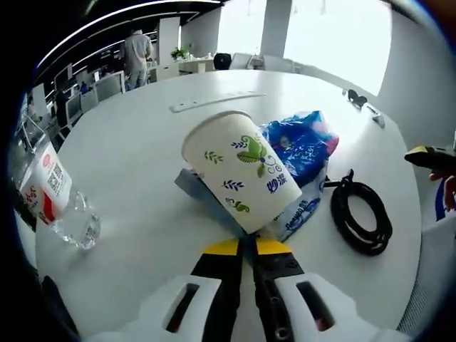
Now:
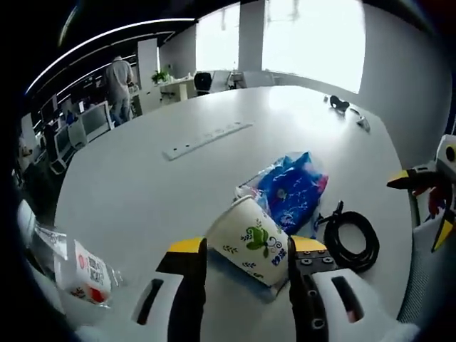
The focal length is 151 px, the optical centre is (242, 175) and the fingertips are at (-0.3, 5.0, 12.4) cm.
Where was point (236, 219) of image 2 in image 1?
[229, 127]
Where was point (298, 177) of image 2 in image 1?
[305, 133]
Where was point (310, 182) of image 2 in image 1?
[318, 140]
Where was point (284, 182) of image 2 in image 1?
[289, 133]
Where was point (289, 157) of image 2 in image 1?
[298, 115]
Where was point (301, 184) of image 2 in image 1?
[307, 139]
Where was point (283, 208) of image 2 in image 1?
[285, 158]
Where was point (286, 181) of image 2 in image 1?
[291, 133]
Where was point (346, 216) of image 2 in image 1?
[357, 187]
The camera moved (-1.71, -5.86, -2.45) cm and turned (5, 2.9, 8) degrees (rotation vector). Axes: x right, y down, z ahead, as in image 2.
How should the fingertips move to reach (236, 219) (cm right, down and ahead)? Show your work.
In image 1: (229, 127)
Lens distortion: small
Without the rotation = (229, 127) rotated by (-5, -2.9, -8) degrees = (216, 144)
Shift in y = 144 - 219 = -75 px
Pixels from centre = 144 - 175 = -31 px
Depth = (focal length × move down - pixels from centre × move ahead) / shift = (151 × (-5.86) - (-31) × (-2.45)) / (-75) = (-884.86 - 75.95) / (-75) = -960.81 / (-75) = 12.8 cm
Right of the camera ≈ -0.5 cm
Down from the camera ≈ 3.9 cm
From the fingertips = (right, down, depth) - fingertips = (-0.5, 3.9, 12.8) - (-0.3, 5.0, 12.4) = (-0.2, -1.1, 0.4) cm
Would closing now pinch that exact spot? maybe
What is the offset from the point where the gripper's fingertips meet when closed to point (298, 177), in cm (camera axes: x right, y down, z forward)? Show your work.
In image 1: (305, 133)
Lens distortion: too large to triangulate
Depth ≈ 22.8 cm
Right of the camera ≈ 8.8 cm
Down from the camera ≈ 0.3 cm
From the fingertips = (right, down, depth) - fingertips = (8.8, 0.3, 22.8) - (-0.3, 5.0, 12.4) = (9.1, -4.7, 10.4) cm
Would closing now pinch that exact spot? no
